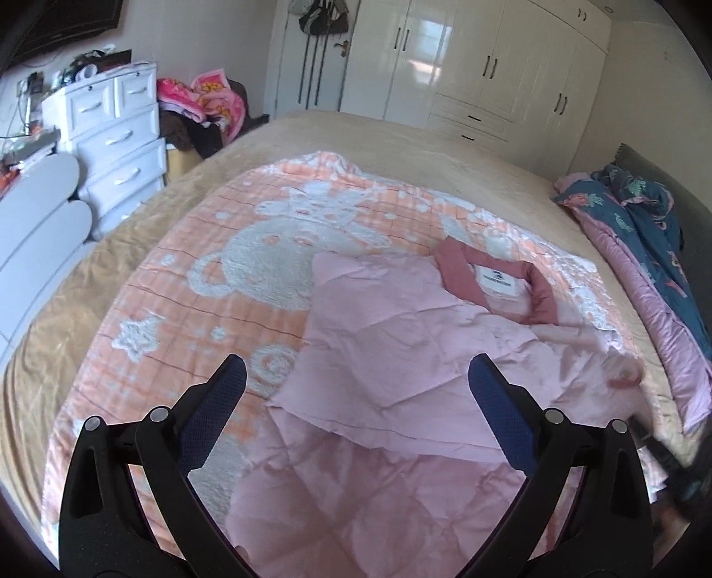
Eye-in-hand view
nearer the camera, the point at x=367, y=375 or the point at x=188, y=443 ... The point at x=188, y=443
distance from the point at x=188, y=443 to the point at x=305, y=346 ... 17 centimeters
the point at x=425, y=302 depth estimate ... 27 centimeters
d_depth(the point at x=322, y=220, the point at x=549, y=347) ... 21 centimeters
range delta the point at x=289, y=219 minus the point at x=305, y=346 ... 20 centimeters
direct distance the point at x=289, y=219–the point at x=549, y=347 ... 42 centimeters
